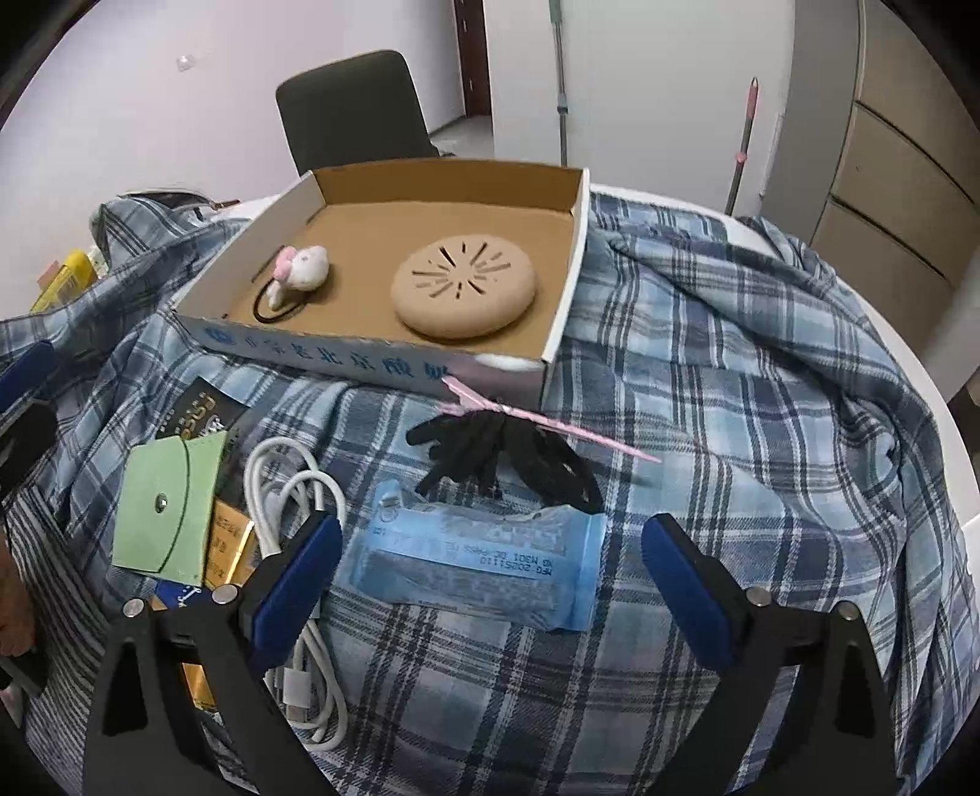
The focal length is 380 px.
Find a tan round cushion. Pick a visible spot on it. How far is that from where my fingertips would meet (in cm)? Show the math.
Where the fingertips would meet: pixel (491, 512), depth ≈ 12.9 cm
Tan round cushion: pixel (462, 291), depth ≈ 19.0 cm
Ahead = object depth - fingertip depth = 19.0 - 12.9 = 6.1 cm
Right of the fingertips ≈ -1.4 cm
Down from the fingertips ≈ -9.8 cm
Straight-line distance = sqrt(ahead^2 + right^2 + down^2) = sqrt(6.1^2 + (-1.4)^2 + (-9.8)^2) = 11.6 cm
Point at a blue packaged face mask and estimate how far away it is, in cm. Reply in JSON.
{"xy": [478, 560], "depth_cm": 10.8}
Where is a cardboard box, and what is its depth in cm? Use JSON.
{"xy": [551, 343], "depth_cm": 13.6}
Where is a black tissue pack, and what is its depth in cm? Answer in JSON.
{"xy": [205, 407], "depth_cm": 15.4}
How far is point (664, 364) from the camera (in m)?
0.180
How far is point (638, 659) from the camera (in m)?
0.105
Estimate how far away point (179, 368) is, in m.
0.201
